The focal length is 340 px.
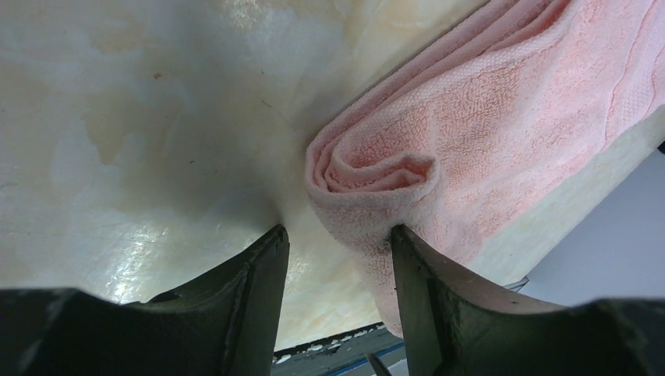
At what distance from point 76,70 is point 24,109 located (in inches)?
0.55

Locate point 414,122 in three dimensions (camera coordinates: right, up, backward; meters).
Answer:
(0.029, 0.025, -0.131)

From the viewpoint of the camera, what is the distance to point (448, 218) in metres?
0.20

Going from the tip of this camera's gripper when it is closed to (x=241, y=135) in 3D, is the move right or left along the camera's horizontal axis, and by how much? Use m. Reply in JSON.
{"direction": "left", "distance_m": 0.031}

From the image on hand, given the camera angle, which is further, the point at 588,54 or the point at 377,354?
the point at 377,354

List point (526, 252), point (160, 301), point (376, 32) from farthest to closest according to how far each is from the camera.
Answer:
point (526, 252) > point (376, 32) > point (160, 301)

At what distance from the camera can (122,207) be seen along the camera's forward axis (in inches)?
3.97

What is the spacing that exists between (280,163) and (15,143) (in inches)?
2.80

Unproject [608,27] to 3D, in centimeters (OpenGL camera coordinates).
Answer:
(13.2, 7.8, -16.3)

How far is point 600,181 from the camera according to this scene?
505 mm

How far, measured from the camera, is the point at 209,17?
0.267 feet

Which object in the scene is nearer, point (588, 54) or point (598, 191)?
point (588, 54)

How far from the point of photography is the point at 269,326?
0.11 metres

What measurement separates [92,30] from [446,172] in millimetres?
143

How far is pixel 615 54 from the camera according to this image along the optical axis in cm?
18.2

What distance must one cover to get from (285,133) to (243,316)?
0.201ft

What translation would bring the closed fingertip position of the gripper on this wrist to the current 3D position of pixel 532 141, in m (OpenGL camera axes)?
(0.109, 0.045, -0.040)

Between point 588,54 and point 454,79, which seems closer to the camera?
point 454,79

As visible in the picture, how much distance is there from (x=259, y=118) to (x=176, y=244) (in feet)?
0.18

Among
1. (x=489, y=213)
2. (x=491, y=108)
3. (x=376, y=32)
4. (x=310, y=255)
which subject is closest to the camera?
(x=376, y=32)

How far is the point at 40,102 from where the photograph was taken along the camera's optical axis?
0.07 m

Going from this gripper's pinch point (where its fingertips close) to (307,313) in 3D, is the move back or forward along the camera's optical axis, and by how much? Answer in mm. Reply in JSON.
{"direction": "forward", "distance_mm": 74}

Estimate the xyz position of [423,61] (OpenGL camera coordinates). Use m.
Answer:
(0.032, 0.047, -0.126)

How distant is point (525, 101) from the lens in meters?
0.15

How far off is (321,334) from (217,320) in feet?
0.71

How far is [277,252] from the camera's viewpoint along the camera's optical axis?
12.5 cm

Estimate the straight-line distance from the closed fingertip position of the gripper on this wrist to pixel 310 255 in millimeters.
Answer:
36
